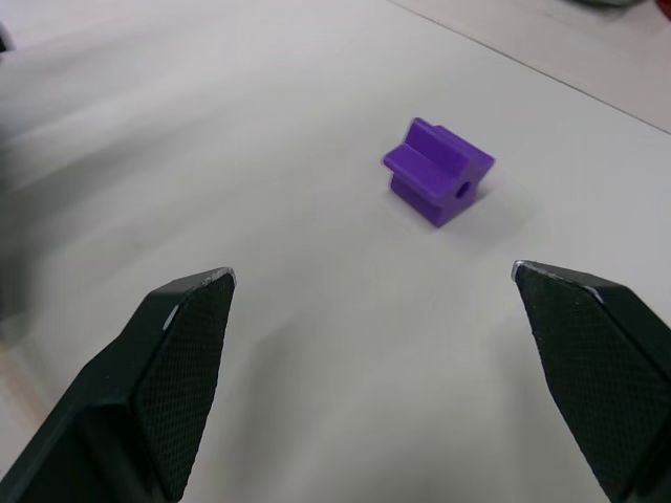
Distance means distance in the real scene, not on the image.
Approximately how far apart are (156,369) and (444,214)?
139 mm

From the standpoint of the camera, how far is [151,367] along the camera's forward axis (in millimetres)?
61

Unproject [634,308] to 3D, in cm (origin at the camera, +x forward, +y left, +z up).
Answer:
(6.8, -5.0, -1.0)

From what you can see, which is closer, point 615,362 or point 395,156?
point 615,362

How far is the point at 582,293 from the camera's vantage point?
0.073 metres

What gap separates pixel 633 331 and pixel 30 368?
6.92 inches

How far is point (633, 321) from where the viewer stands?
0.066 meters

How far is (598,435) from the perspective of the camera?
0.236 feet

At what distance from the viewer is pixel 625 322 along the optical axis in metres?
0.066

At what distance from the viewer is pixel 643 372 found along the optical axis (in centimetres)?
6.1

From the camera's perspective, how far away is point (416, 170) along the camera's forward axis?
16.9cm

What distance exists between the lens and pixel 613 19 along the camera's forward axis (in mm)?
343

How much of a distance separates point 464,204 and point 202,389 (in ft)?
0.466

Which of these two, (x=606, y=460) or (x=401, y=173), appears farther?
(x=401, y=173)

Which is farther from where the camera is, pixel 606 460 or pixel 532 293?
pixel 532 293

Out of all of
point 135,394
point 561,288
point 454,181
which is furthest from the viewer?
point 454,181

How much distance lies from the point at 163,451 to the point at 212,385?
0.023m

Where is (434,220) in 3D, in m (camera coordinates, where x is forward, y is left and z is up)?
(0.179, -0.043, 0.012)

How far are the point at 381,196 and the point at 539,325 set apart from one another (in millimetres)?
114

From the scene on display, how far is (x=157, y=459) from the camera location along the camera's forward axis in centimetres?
6.2

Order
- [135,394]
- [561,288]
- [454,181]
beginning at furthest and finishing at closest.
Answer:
1. [454,181]
2. [561,288]
3. [135,394]

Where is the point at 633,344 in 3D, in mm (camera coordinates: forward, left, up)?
(63, -46, -15)
